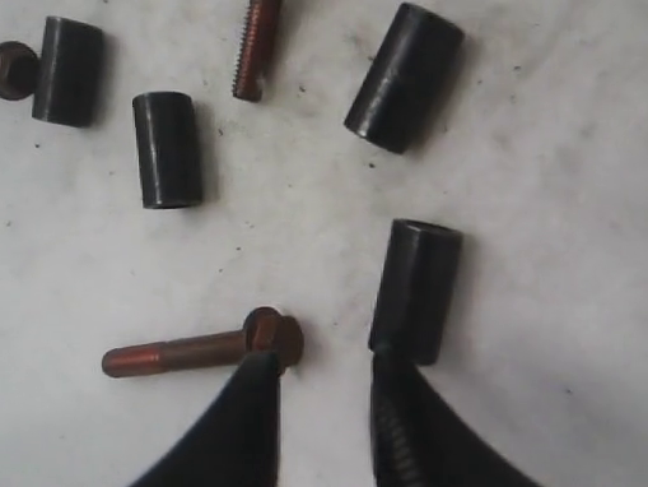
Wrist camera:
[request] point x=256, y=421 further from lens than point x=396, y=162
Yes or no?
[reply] No
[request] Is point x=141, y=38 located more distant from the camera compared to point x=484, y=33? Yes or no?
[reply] Yes
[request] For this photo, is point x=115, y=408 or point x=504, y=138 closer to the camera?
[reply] point x=504, y=138
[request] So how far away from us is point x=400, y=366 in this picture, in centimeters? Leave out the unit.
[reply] 10.8
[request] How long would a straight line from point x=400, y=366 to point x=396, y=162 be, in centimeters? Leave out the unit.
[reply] 7.1
